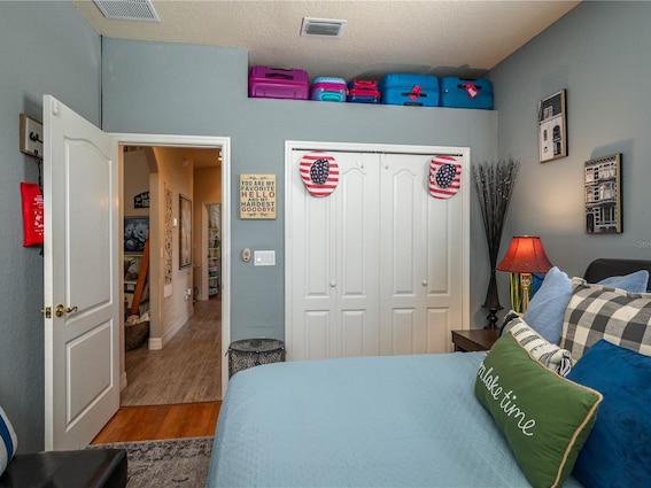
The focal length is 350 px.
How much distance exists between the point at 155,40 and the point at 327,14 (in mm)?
1339

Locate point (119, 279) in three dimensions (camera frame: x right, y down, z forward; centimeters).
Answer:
(-170, 29, 283)

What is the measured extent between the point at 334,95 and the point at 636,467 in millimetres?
2784

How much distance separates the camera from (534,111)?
2.69 m

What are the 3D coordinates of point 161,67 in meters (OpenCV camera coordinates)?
(-1.26, -1.36, 2.64)

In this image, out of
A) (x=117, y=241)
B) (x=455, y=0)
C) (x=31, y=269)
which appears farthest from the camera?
(x=117, y=241)

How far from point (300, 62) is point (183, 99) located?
1028 mm

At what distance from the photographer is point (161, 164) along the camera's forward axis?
13.6 ft

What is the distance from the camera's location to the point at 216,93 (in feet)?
8.94

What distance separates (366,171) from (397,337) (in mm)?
1441

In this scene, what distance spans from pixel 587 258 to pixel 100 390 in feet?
10.7

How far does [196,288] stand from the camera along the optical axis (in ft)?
25.0

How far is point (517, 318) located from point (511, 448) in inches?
29.5

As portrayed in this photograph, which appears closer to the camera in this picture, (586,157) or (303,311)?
(586,157)

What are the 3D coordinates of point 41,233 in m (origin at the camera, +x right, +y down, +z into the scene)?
(-1.56, -0.06, 1.86)

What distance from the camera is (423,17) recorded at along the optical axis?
237cm

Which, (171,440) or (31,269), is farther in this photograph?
(171,440)

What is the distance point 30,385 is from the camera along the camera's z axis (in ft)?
5.93

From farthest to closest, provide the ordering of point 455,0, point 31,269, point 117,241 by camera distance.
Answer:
point 117,241 > point 455,0 > point 31,269

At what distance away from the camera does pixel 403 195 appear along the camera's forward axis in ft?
9.98

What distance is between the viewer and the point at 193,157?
6090 mm

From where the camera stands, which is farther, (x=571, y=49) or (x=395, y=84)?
(x=395, y=84)

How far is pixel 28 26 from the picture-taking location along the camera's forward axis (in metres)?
1.76
